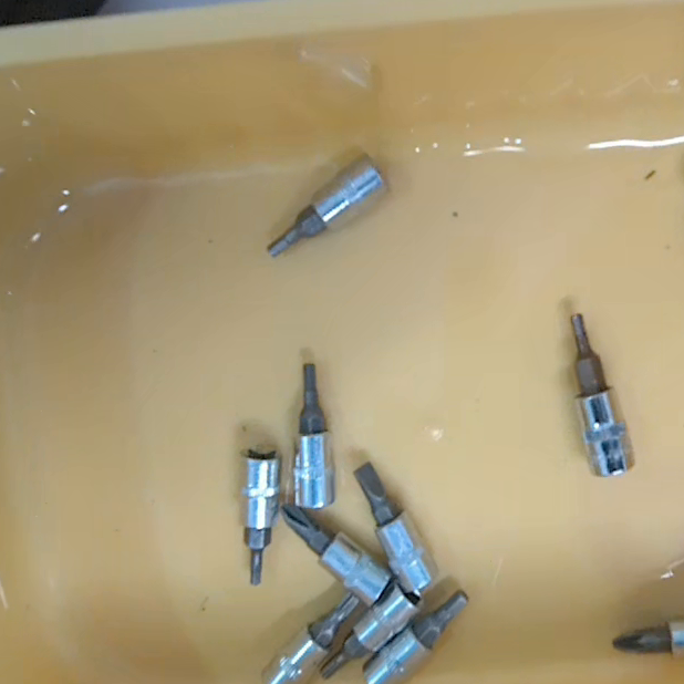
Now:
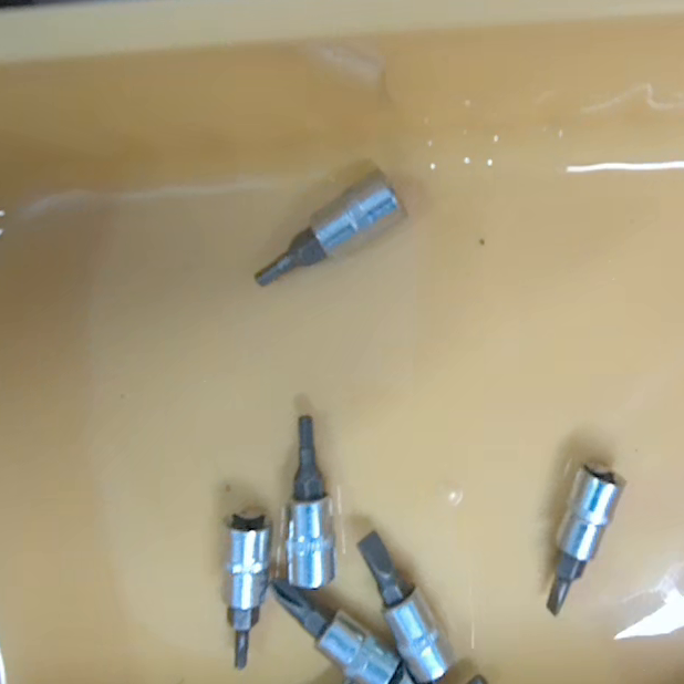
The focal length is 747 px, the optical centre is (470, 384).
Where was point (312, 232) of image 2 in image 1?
[313, 209]
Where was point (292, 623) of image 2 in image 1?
[299, 542]
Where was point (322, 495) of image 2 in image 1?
[324, 430]
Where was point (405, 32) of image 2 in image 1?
[374, 29]
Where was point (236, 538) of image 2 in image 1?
[251, 466]
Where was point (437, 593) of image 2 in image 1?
[423, 517]
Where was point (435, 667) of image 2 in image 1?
[421, 579]
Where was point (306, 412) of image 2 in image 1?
[309, 360]
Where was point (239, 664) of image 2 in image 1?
[254, 581]
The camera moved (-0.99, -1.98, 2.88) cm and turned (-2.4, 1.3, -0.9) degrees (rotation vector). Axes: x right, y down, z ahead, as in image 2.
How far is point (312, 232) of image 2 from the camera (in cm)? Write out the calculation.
In image 1: (313, 209)
Lens distortion: small, but non-square pixels can throw off triangulation
Depth by eye ≈ 15.1 cm
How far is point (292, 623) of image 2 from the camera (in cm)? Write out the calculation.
In image 1: (299, 542)
Lens distortion: small, but non-square pixels can throw off triangulation
Depth by eye ≈ 17.2 cm
